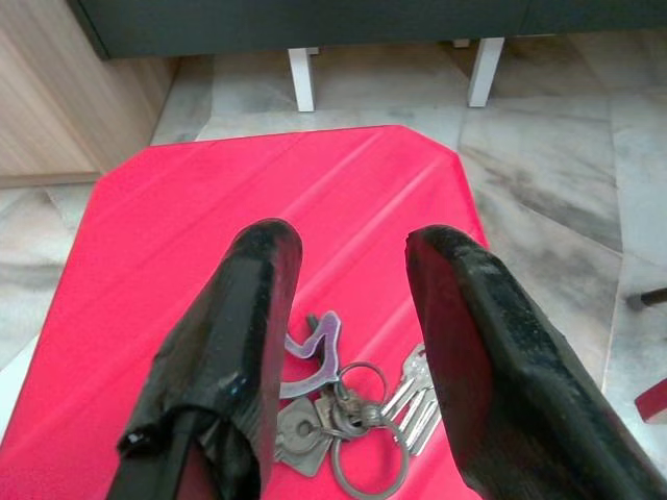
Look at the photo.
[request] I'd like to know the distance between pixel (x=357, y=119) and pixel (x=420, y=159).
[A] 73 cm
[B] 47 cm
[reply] A
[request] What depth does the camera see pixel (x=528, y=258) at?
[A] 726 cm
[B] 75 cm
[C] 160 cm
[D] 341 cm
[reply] B
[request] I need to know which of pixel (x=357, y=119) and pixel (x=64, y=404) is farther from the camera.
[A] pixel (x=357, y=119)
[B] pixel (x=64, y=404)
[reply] A
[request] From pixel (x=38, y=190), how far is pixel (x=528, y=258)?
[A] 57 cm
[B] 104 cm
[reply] B
